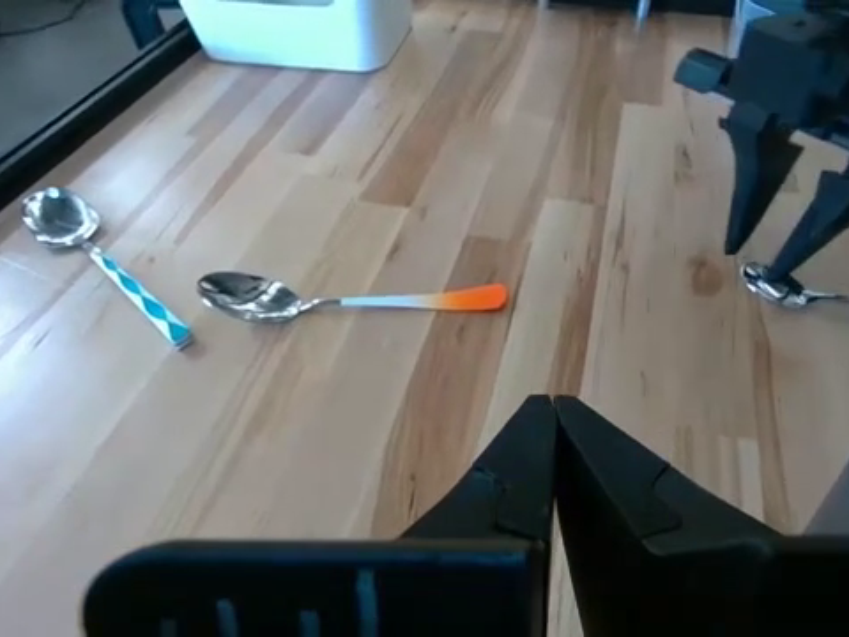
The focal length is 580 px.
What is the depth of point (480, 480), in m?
0.07
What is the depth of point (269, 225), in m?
0.38
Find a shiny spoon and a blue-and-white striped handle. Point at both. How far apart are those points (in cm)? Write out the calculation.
Shiny spoon: pixel (244, 294), depth ~ 31.6 cm
Blue-and-white striped handle: pixel (170, 326), depth ~ 31.1 cm
Gap in the image plane ~ 4.3 cm
Depth gap = 31.6 - 31.1 = 0.5 cm
Distance = sqrt(gap in the image plane**2 + depth gap**2) = sqrt(4.3**2 + 0.5**2) = 4.3 cm
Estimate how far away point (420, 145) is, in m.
0.44
